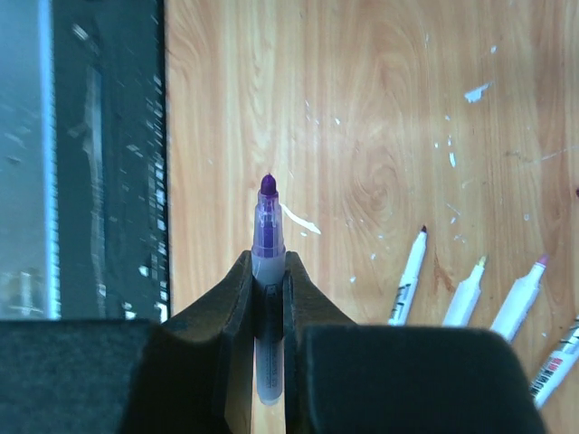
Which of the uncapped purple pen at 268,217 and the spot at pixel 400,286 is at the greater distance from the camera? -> spot at pixel 400,286
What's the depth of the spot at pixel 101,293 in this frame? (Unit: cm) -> 30.6
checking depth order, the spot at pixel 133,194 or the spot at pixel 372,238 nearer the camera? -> spot at pixel 372,238
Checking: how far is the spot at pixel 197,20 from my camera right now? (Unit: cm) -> 28.1
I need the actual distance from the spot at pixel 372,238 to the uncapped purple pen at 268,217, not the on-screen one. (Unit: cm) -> 13.8
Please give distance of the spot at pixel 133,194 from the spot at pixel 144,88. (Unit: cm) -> 9.1
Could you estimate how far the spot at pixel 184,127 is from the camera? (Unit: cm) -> 28.3
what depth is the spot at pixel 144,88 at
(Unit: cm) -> 29.6
